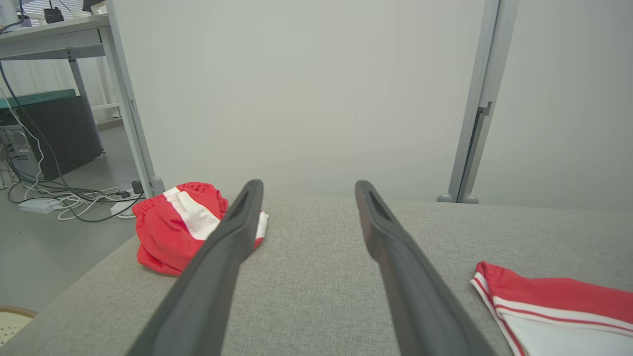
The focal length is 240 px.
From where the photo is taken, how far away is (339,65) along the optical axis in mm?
615

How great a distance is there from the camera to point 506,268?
0.251m

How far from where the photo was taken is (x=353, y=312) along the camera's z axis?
22.6cm

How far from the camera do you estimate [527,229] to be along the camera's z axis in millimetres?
334

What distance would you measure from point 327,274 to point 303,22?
1.927ft

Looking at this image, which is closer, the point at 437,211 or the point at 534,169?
the point at 437,211

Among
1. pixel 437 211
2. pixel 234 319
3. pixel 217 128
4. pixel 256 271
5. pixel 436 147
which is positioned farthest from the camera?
pixel 217 128

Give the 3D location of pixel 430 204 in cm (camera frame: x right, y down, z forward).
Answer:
(20.1, 5.7, 42.2)

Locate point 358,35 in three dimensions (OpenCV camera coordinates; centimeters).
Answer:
(10.3, -33.5, 58.2)

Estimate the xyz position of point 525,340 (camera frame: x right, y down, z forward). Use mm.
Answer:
(175, 141, 191)

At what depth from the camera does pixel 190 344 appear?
0.049 meters

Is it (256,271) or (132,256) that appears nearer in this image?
(256,271)

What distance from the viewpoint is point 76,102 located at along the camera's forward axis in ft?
4.869

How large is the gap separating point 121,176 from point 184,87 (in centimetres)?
110.1

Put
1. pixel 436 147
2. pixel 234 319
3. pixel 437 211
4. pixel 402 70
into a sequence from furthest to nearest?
1. pixel 436 147
2. pixel 402 70
3. pixel 437 211
4. pixel 234 319

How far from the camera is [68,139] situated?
1.462 metres

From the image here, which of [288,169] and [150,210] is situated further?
[288,169]

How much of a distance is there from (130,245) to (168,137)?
0.536 m

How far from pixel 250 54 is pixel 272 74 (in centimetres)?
7.8

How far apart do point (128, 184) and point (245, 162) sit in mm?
984

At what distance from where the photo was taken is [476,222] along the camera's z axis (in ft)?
1.172

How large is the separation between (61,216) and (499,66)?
1.812 metres

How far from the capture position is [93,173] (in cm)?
149.2
